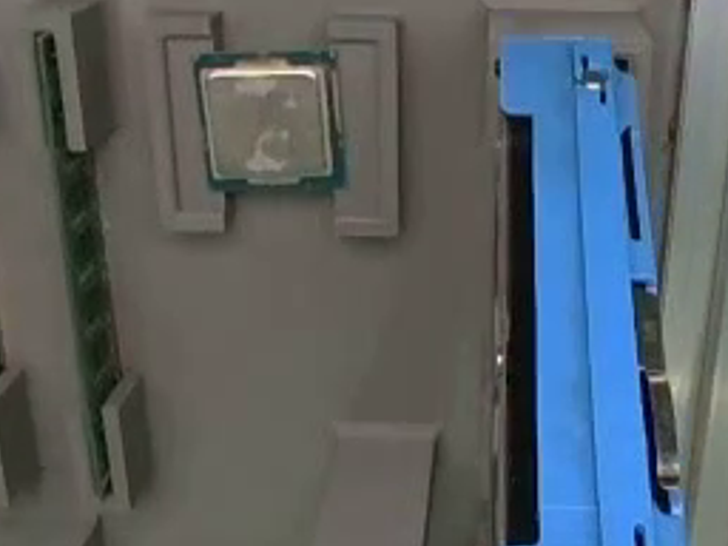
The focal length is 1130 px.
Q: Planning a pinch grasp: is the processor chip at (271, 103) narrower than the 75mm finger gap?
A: yep
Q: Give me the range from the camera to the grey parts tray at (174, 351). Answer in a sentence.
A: I'd say 333mm.
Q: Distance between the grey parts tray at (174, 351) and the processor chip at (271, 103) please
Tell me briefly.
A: Close to 88mm.
